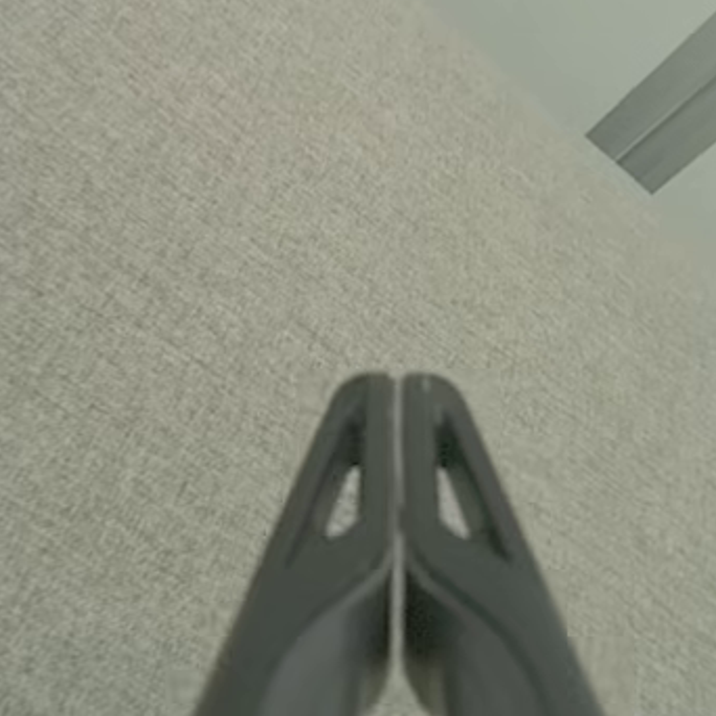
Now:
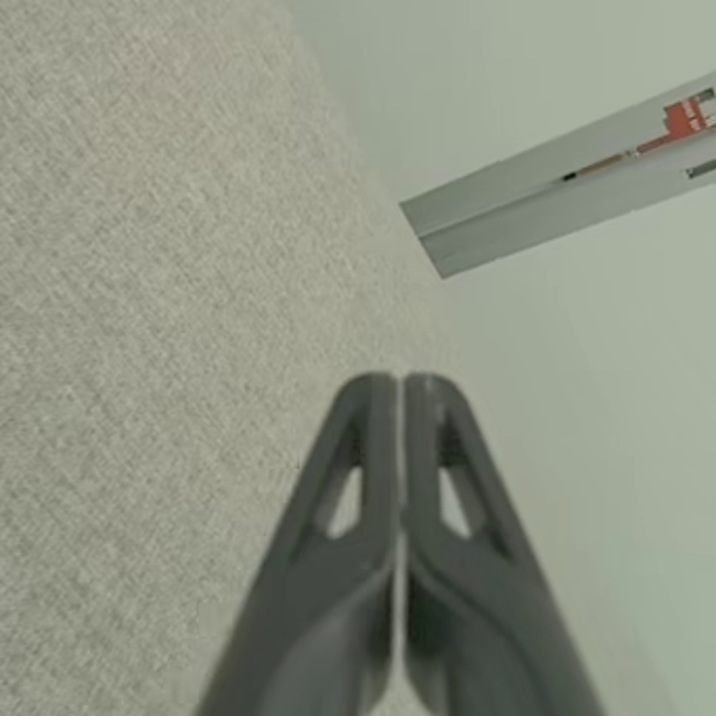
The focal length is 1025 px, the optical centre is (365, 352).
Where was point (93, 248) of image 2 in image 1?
[272, 212]
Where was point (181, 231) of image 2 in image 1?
[349, 181]
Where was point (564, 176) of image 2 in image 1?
out of view
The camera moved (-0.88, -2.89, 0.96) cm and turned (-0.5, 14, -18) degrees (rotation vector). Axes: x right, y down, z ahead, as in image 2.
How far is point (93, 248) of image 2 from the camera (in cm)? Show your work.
Same point in image 1: (272, 212)
Lens distortion: small
Corrected for the turn = (272, 212) rotated by (0.5, -14, 18) degrees = (66, 133)
Parallax in y = 133 - 248 = -115 px
Pixels from centre = 133 - 352 = -219 px
Depth = (focal length × move down - pixels from centre × move ahead) / parallax = (1025 × (-2.89) - (-219) × 0.96) / (-115) = (-2962.25 - (-210.24)) / (-115) = -2752.01 / (-115) = 23.9 cm
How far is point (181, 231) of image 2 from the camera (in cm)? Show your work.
Same point in image 1: (349, 181)
Lens distortion: small
Corrected for the turn = (349, 181) rotated by (0.5, -14, 18) degrees = (154, 131)
Parallax in y = 131 - 231 = -100 px
Pixels from centre = 131 - 352 = -221 px
Depth = (focal length × move down - pixels from centre × move ahead) / parallax = (1025 × (-2.89) - (-221) × 0.96) / (-100) = (-2962.25 - (-212.16)) / (-100) = -2750.09 / (-100) = 27.5 cm
